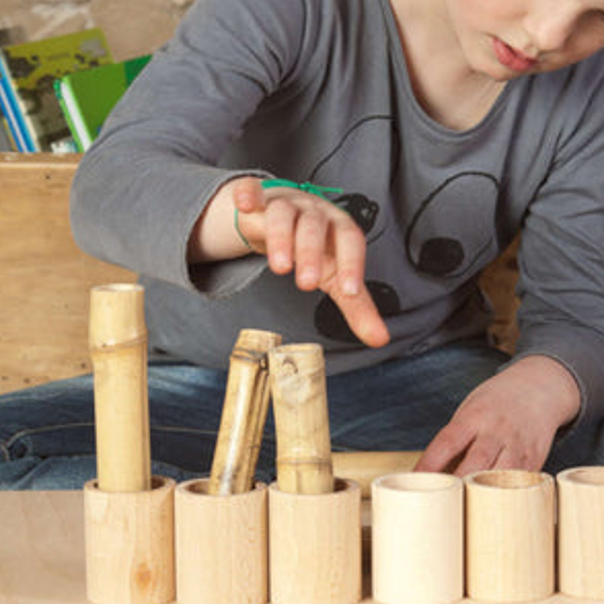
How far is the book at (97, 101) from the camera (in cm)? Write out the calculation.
Opposite edges: (146, 55), (79, 151)
Physical size ≈ 15.7 cm
Size in pixels = √((146 - 79)² + (151 - 55)²) = 117 px
Focal length ≈ 1290 px
Distance from the camera = focal length · physical size / size in pixels = 1290 · 15.7 / 117 = 173.1 cm
